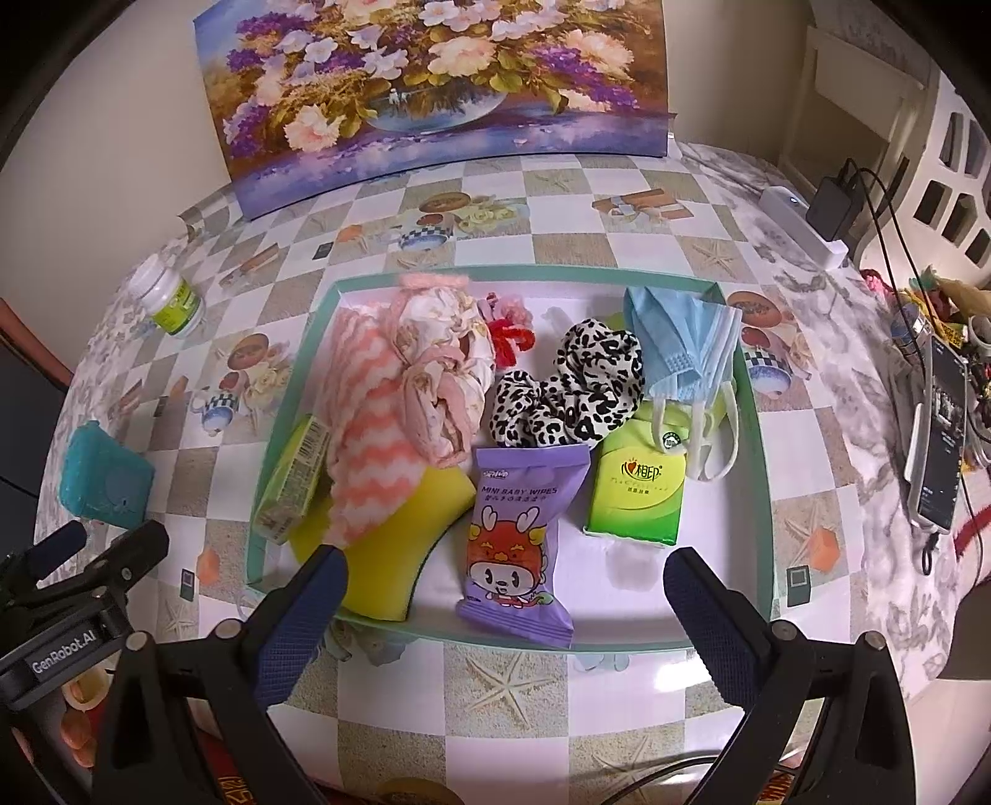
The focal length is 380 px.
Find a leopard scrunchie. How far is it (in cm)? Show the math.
Position in the image: (575, 384)
Endpoints: (497, 445), (640, 346)
Size in pixels = √((640 − 497)² + (445 − 346)²) = 174 px
Real size ≈ 8.9 cm
Distance = focal length × real size / size in pixels = 380 × 8.9 / 174 = 19.4 cm
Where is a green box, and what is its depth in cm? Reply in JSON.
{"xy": [290, 477], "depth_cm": 16.9}
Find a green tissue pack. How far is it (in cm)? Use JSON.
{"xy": [637, 488], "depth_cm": 17.8}
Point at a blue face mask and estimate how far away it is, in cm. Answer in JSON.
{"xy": [681, 340], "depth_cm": 16.7}
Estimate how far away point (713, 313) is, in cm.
19.7
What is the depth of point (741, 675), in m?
0.06
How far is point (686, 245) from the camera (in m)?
0.28
